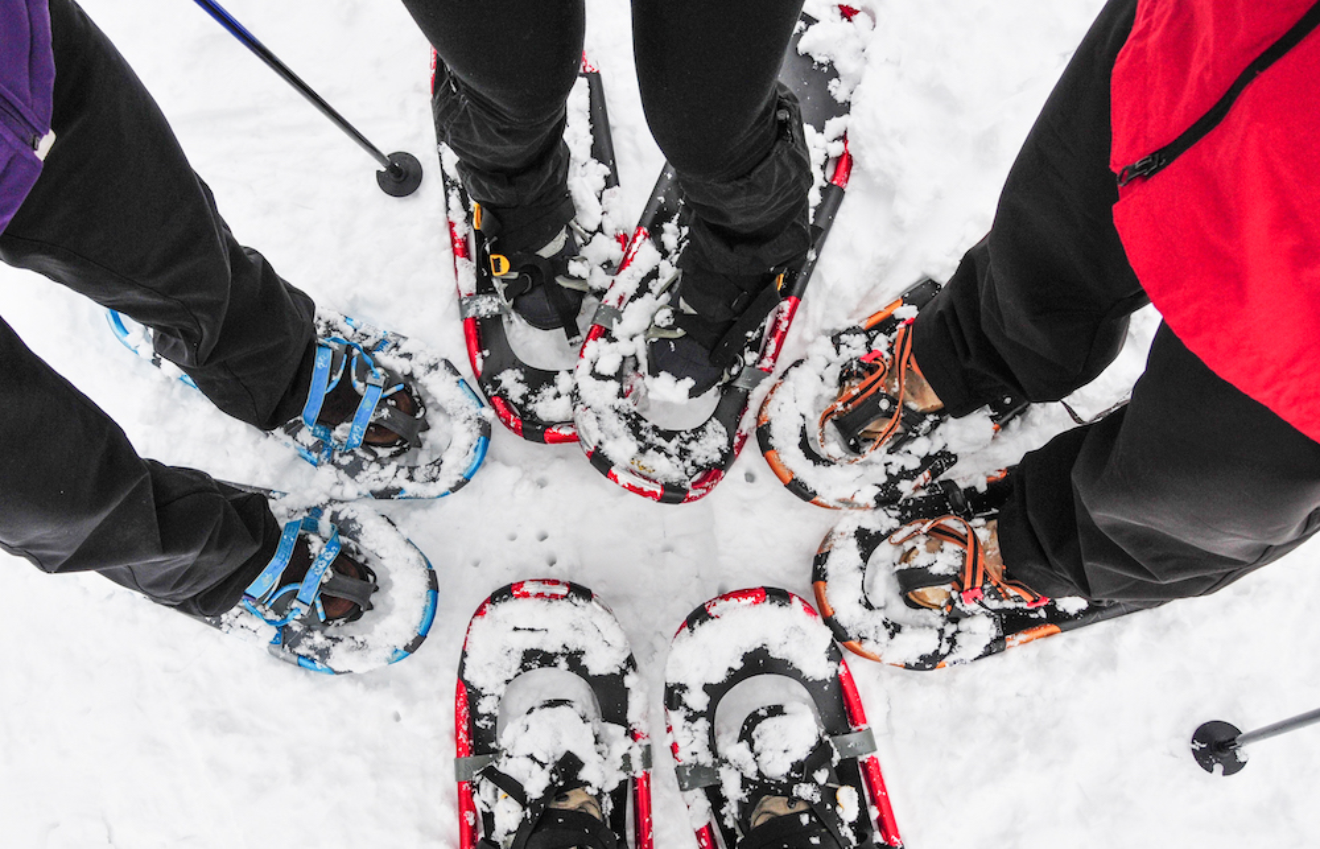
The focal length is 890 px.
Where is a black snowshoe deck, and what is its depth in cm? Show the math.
Position in the image: (632, 300)
Edges: (617, 482), (846, 7)
Span in pixels = √((846 − 617)² + (482 − 7)²) = 527 px
True span ≈ 60.0 cm
Depth = focal length × true span / span in pixels = 890 × 60.0 / 527 = 101.3 cm
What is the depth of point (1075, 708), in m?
1.051
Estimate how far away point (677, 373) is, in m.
0.986
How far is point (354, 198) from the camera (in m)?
1.149
